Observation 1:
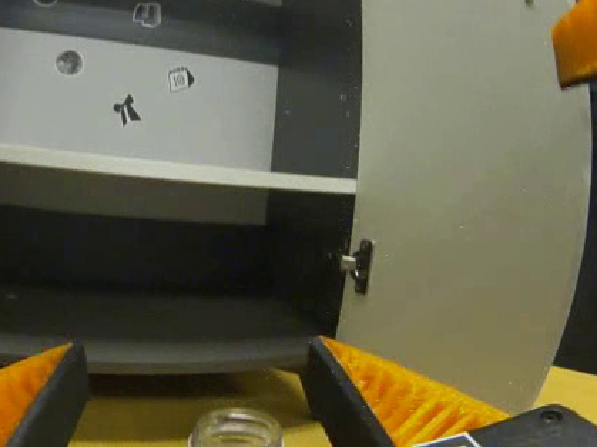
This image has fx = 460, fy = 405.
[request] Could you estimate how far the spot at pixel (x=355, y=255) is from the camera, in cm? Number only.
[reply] 46.7
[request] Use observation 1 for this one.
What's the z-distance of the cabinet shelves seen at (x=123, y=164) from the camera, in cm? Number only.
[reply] 35.1
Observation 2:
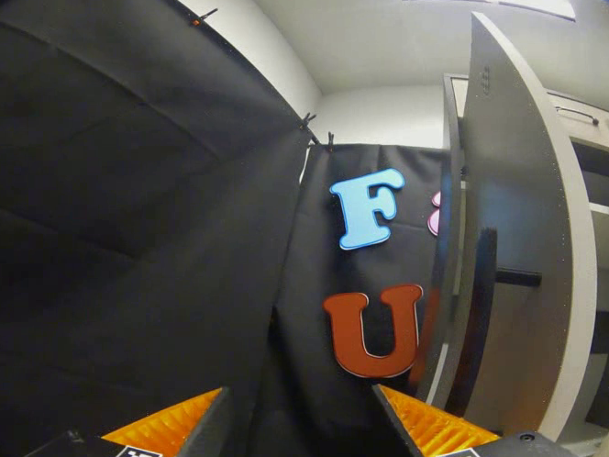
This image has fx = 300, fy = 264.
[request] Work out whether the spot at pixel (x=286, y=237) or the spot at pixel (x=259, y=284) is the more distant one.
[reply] spot at pixel (x=286, y=237)
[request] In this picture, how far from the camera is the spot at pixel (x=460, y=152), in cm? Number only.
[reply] 40.5
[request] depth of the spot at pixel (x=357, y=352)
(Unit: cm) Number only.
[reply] 79.9
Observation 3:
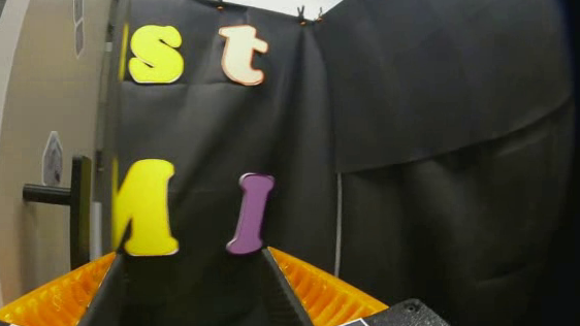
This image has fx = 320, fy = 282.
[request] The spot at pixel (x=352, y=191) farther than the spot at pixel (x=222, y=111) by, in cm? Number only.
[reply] 15.6
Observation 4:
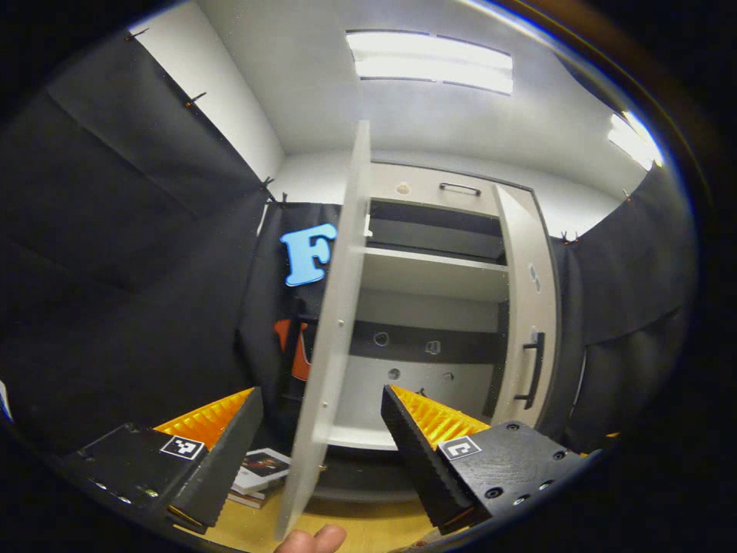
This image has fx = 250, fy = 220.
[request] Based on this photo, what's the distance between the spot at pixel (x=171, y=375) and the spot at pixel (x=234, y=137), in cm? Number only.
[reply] 155.0
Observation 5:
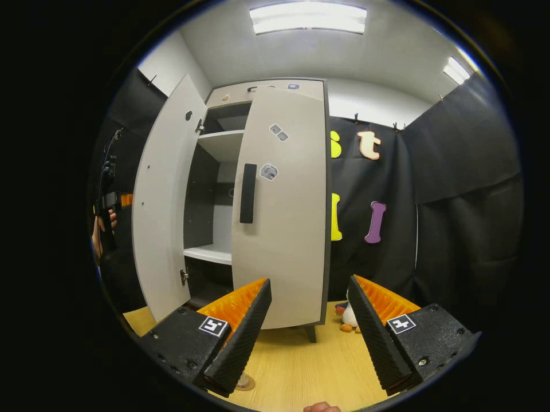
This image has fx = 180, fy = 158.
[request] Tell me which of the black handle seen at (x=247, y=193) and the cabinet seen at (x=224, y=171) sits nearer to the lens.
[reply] black handle
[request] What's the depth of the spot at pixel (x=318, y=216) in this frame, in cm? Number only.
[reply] 40.0
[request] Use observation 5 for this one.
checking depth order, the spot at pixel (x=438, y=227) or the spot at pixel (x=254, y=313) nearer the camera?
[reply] spot at pixel (x=254, y=313)
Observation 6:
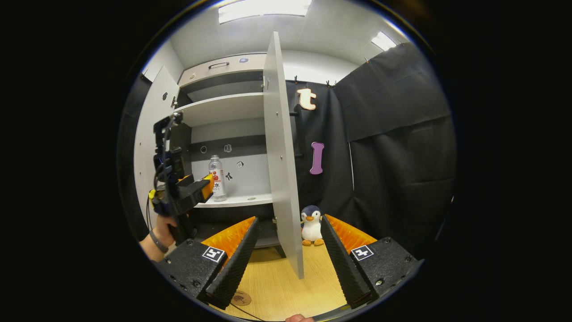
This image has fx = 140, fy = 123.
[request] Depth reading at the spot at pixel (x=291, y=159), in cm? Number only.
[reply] 21.1
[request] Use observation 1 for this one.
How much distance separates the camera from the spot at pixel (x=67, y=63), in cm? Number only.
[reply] 54.4
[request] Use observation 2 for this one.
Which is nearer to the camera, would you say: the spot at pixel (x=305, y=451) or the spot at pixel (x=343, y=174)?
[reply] spot at pixel (x=305, y=451)
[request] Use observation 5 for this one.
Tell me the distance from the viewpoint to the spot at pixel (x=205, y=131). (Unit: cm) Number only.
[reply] 63.1
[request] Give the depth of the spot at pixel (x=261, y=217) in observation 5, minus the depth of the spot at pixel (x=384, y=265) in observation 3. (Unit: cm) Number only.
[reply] -52.6
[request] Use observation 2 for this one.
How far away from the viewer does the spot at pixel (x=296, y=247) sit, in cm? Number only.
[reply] 100.3
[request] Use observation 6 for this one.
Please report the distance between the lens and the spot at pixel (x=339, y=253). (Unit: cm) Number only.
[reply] 7.9
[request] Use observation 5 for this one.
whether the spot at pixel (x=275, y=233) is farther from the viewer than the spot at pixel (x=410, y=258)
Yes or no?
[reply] No
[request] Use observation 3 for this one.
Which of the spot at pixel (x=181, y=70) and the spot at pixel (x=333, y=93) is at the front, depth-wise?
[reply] spot at pixel (x=181, y=70)
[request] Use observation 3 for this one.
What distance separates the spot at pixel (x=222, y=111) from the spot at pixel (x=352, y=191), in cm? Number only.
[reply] 50.2
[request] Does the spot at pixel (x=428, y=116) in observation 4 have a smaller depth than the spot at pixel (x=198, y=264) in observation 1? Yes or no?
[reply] No
